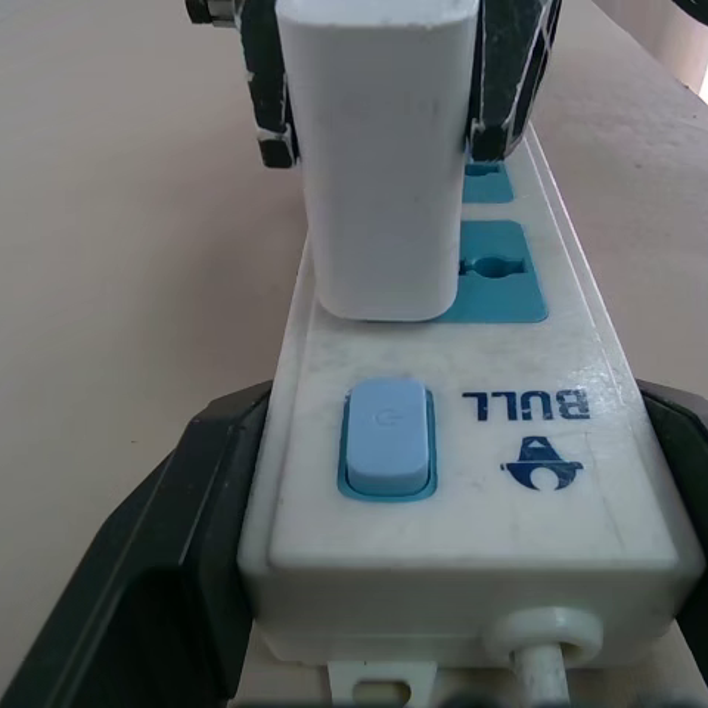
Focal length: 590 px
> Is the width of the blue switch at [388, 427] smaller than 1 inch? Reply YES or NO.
YES
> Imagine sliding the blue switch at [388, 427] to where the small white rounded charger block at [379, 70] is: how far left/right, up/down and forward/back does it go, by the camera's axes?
left by 0.0 inches, up by 1.8 inches, back by 0.5 inches
